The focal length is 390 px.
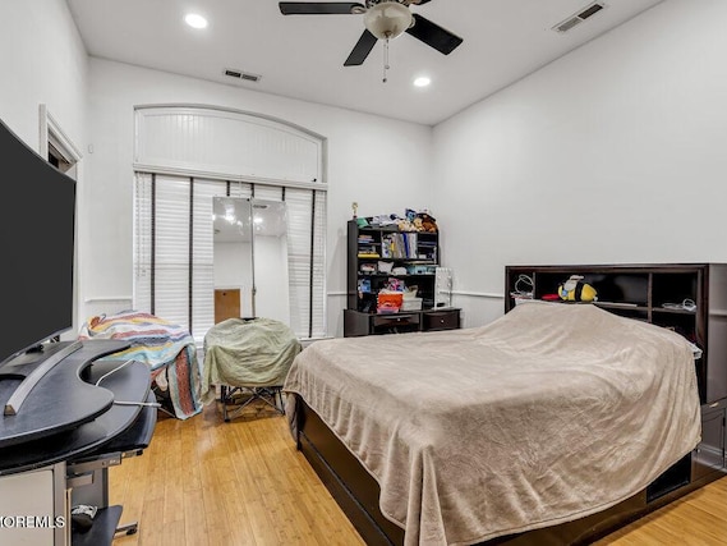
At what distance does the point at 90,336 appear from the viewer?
2.74 metres

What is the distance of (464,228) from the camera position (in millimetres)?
4582

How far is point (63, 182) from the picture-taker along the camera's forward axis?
1503 mm

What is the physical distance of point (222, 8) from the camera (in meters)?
2.78

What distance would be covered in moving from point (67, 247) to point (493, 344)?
102 inches

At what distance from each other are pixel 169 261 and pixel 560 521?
3647 millimetres

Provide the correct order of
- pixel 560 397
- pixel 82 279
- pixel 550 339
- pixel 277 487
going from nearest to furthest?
1. pixel 560 397
2. pixel 277 487
3. pixel 550 339
4. pixel 82 279

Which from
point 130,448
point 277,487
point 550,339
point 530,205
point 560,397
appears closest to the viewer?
point 130,448

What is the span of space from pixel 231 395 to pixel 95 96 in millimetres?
3017

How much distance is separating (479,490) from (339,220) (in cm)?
347

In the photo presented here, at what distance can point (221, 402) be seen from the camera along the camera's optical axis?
341cm

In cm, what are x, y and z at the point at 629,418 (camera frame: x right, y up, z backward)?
(126, -69, -189)

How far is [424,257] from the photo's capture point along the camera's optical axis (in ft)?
15.5

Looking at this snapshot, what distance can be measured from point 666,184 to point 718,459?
180 cm

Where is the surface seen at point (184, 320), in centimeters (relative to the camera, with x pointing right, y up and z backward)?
(-180, -48, -381)

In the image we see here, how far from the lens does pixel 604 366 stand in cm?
210

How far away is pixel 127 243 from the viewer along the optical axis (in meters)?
3.52

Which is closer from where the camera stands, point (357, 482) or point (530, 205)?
point (357, 482)

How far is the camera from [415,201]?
16.5ft

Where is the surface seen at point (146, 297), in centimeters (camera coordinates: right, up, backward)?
(-210, -23, -363)

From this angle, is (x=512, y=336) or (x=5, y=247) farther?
(x=512, y=336)

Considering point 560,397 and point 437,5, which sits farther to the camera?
point 437,5

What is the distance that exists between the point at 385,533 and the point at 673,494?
5.64 ft
